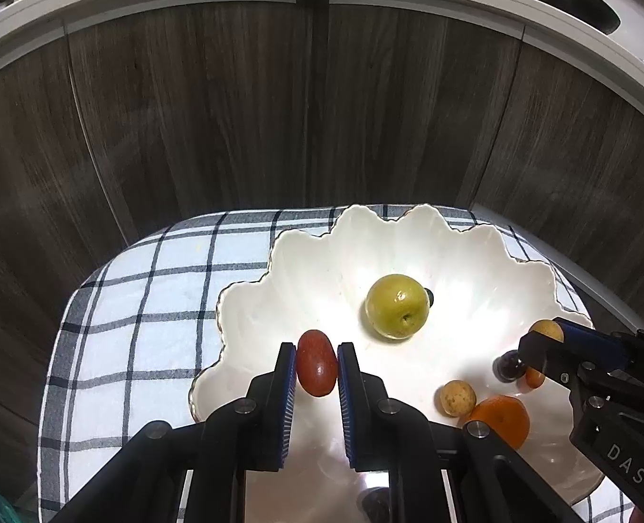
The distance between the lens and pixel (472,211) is 0.487 m.
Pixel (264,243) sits 0.294 m from the camera.
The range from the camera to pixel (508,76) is 0.308 m.
